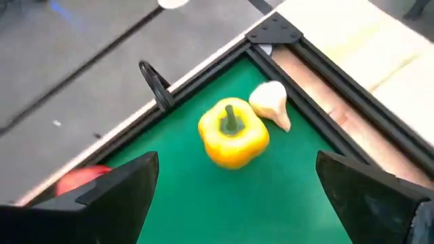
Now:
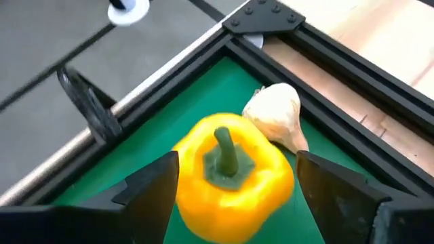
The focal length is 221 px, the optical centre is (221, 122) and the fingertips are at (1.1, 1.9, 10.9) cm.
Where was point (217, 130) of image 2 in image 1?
[227, 106]
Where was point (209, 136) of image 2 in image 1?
[223, 108]
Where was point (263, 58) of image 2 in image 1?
[269, 62]
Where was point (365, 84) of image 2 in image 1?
[336, 86]
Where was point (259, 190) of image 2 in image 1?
[245, 139]
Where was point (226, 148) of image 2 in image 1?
[230, 116]
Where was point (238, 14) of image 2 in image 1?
[256, 28]
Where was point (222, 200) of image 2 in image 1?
[226, 141]
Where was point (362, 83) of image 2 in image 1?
[335, 85]
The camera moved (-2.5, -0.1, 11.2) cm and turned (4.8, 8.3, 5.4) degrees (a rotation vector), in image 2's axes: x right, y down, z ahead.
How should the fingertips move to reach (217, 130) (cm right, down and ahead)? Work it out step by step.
Same point in image 1: (227, 106)
Lens distortion: small
Corrected for the turn = (227, 106) rotated by (-4.8, -8.3, -5.4) degrees = (194, 126)
Parallax in x = 194 - 217 = -23 px
Pixels from centre = 194 - 221 = -27 px
Depth = (focal length * move right - pixels from centre * move ahead) / parallax = (221 * (-2.5) - (-27) * 11.2) / (-23) = (-552.5 - (-302.4)) / (-23) = -250.1 / (-23) = 10.9 cm
Right of the camera = (x - centre x) * depth / focal length = (217 - 221) * 10.9 / 221 = -0.2 cm
Down from the camera = (y - centre y) * depth / focal length = (130 - 122) * 10.9 / 221 = 0.4 cm
Offset = (right, down, depth) - fingertips = (-0.2, 0.4, 10.9) - (1.1, 1.9, 10.9) = (-1.3, -1.5, 0.0) cm
Is that point where the fingertips would close? maybe
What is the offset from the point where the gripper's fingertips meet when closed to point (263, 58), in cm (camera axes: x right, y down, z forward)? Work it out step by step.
Same point in image 1: (269, 62)
Lens distortion: small
Corrected for the turn = (269, 62) rotated by (-4.8, -8.3, -5.4) degrees = (231, 80)
Parallax in x = 231 - 263 = -32 px
Pixels from centre = 231 - 221 = 10 px
Depth = (focal length * move right - pixels from centre * move ahead) / parallax = (221 * (-2.5) - 10 * 11.2) / (-32) = (-552.5 - 112) / (-32) = -664.5 / (-32) = 20.8 cm
Right of the camera = (x - centre x) * depth / focal length = (263 - 221) * 20.8 / 221 = 4.0 cm
Down from the camera = (y - centre y) * depth / focal length = (58 - 122) * 20.8 / 221 = -6.0 cm
Offset = (right, down, depth) - fingertips = (4.0, -6.0, 20.8) - (1.1, 1.9, 10.9) = (2.9, -7.9, 9.9) cm
Is that point where the fingertips would close? no
